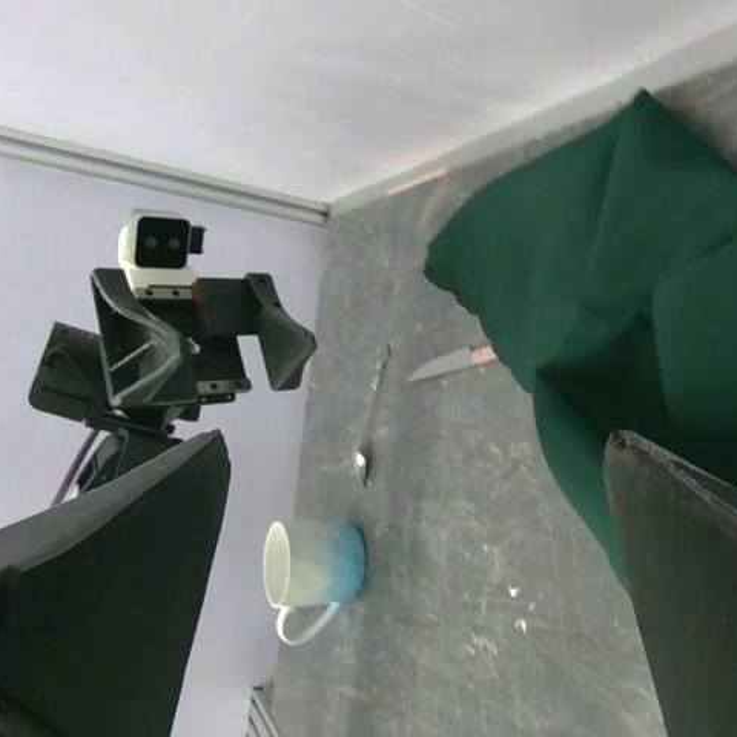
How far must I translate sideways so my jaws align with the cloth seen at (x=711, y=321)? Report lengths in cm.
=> 13.3 centimetres right, roughly.
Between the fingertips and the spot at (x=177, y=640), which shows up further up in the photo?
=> The fingertips are further up in the photo.
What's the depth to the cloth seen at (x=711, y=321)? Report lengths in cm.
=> 30.1 centimetres.
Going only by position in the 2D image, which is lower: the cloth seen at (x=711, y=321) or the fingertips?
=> In the 2D image, the fingertips appear lower than the cloth seen at (x=711, y=321).
